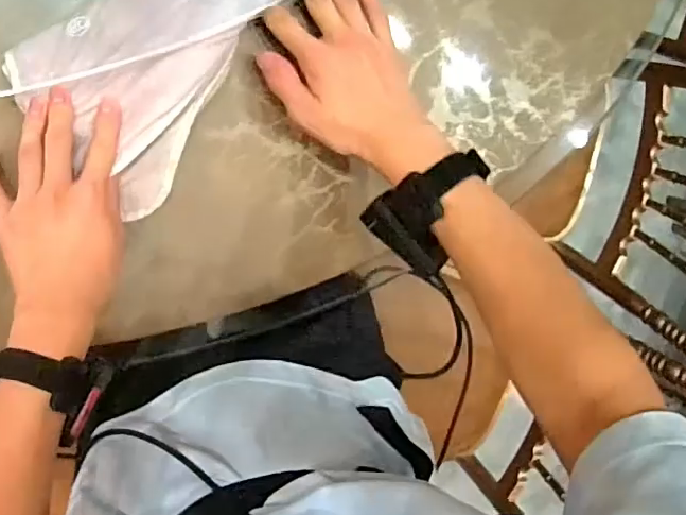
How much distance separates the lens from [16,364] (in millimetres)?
365

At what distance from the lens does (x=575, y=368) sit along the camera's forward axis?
34.5 cm

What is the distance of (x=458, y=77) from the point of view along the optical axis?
0.54 metres

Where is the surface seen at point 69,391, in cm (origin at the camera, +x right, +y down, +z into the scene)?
(-17.3, 8.5, 38.6)

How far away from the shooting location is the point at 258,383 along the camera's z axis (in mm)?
495

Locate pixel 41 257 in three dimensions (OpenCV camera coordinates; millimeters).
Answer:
(-194, -2, 393)

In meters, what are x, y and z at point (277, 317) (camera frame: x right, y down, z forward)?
(-0.060, 0.055, 0.596)

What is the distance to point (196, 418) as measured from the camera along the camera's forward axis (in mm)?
478

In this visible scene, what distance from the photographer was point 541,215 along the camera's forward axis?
0.99m

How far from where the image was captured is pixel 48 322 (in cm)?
38.2

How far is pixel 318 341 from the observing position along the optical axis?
1.993 ft

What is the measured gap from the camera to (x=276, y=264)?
1.765 ft
